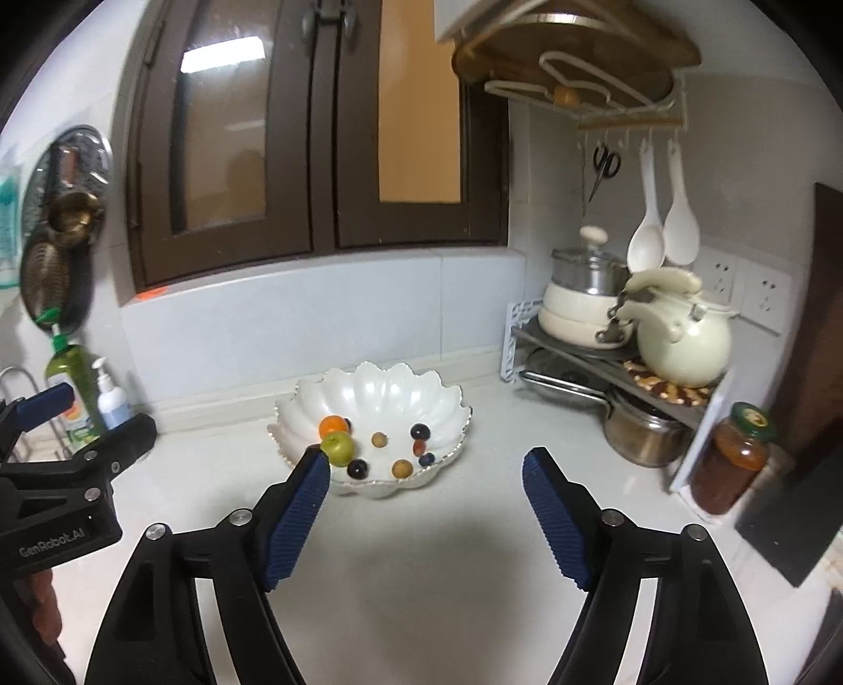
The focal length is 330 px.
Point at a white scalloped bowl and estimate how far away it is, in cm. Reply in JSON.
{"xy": [379, 400], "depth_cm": 54.9}
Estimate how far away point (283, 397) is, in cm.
53.3
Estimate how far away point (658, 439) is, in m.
0.37
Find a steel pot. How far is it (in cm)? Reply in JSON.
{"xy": [642, 433], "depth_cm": 38.7}
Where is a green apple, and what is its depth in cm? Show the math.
Pixel: (337, 443)
Edges: (329, 433), (349, 463)
Span in the image = √((349 − 329)² + (463 − 433)²) = 36 px
Actual span ≈ 4.8 cm
Depth = focal length × actual span / span in the image = 330 × 4.8 / 36 = 44.0 cm
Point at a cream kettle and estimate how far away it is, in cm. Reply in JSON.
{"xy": [683, 329], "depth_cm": 28.8}
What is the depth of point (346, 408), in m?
0.53
